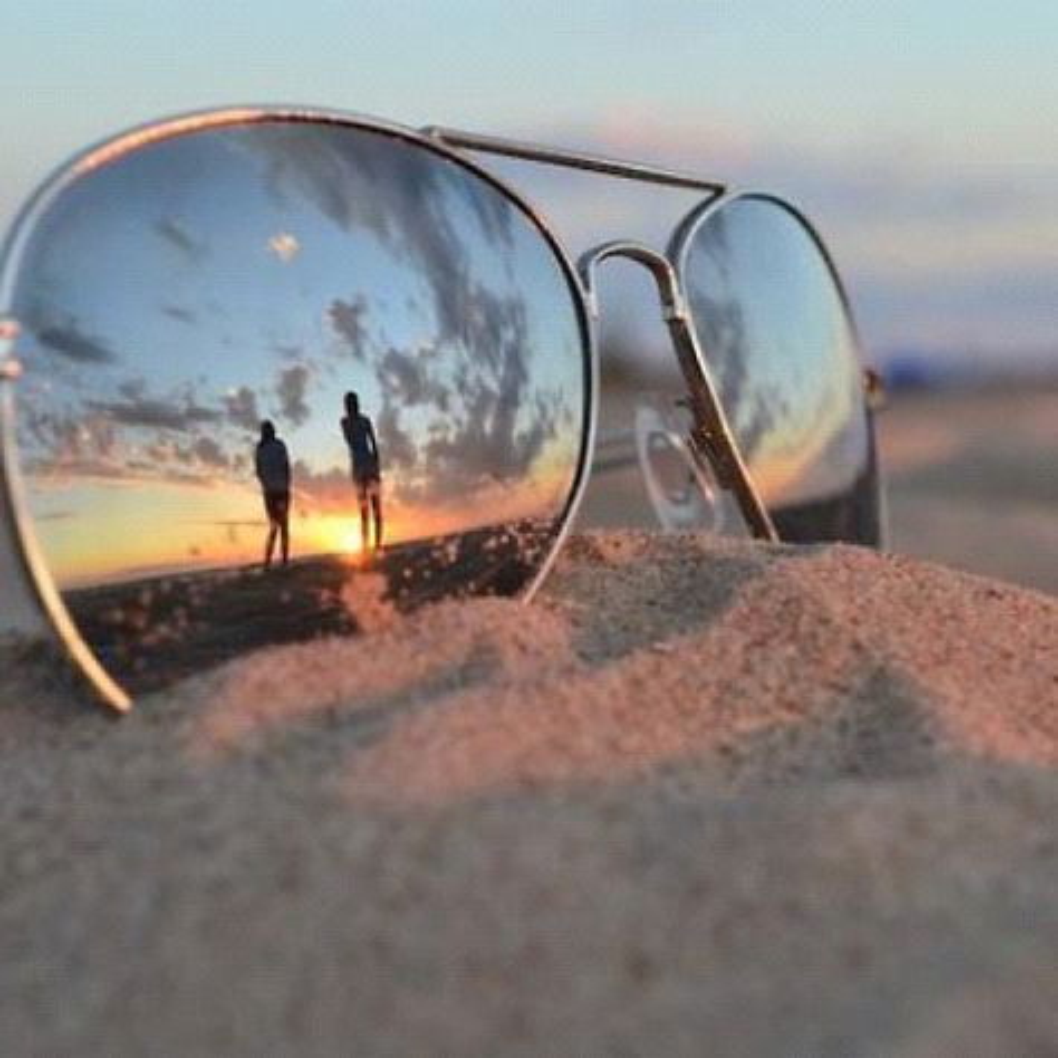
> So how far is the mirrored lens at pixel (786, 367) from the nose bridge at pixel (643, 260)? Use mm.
48 mm
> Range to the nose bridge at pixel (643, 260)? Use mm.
448 mm
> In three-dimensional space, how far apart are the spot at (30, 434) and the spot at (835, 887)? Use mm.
96 mm
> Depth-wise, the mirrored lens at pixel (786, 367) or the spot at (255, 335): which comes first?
The spot at (255, 335)
